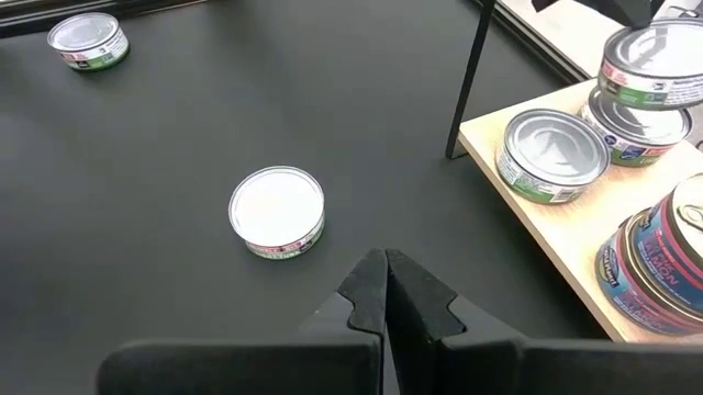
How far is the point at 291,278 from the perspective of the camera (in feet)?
1.057

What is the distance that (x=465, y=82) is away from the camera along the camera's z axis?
317mm

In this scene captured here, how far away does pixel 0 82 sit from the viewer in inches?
18.10

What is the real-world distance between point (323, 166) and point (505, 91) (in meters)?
0.259

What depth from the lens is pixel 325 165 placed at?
15.39 inches

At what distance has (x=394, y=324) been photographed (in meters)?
0.088

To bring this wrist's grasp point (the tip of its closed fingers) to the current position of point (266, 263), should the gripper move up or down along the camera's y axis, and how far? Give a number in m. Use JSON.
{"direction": "down", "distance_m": 0.042}

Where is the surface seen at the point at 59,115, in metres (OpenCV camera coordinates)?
(-0.357, -0.101, 0.429)

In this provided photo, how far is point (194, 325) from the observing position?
0.299 m

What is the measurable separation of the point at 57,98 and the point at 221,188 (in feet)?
0.893

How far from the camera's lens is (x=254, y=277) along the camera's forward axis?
0.323 meters

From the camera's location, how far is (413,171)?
0.387 metres

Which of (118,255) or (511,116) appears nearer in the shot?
(118,255)

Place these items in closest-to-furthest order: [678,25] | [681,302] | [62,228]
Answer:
[681,302] < [678,25] < [62,228]

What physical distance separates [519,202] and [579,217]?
5.1 cm

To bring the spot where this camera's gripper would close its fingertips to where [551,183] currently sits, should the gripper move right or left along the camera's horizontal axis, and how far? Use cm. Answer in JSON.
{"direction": "right", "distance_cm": 15.0}

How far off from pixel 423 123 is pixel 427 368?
1.272 ft

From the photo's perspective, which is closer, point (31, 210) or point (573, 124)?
point (573, 124)

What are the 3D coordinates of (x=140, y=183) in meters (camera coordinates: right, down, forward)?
(-0.226, -0.016, 0.376)

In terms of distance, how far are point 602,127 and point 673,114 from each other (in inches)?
2.73

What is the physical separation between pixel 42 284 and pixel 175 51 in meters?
0.339

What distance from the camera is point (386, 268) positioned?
0.292ft

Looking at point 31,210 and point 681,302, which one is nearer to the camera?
point 681,302

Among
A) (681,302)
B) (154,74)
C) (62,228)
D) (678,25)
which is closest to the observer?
(681,302)

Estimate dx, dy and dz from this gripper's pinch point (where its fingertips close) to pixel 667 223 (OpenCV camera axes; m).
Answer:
(0.188, -0.003, 0.113)

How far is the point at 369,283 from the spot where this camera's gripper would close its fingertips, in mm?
30

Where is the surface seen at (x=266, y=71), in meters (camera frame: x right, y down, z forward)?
(-0.115, -0.170, 0.474)
